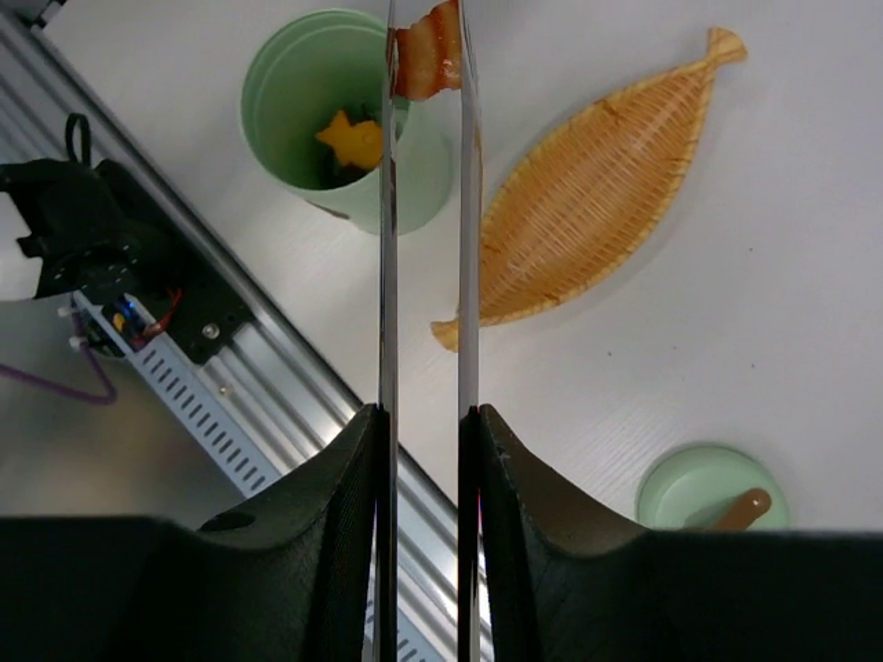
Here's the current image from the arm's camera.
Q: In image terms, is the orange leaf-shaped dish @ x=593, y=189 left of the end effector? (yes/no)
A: no
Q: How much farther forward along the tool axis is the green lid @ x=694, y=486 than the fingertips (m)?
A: 0.092 metres or so.
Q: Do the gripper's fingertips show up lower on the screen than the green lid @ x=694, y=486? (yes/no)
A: No.
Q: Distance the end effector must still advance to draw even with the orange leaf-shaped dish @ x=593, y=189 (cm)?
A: Close to 27.9 centimetres.
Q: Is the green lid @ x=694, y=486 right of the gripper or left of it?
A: Right, judging by the image.
